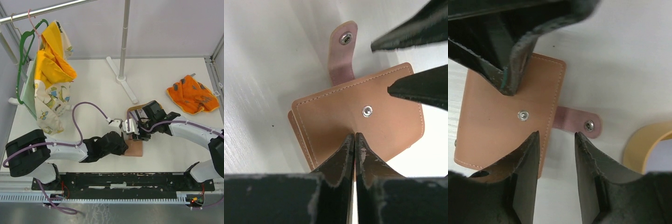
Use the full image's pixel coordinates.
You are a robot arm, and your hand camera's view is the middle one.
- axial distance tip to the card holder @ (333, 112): 1 centimeter
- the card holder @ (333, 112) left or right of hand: left
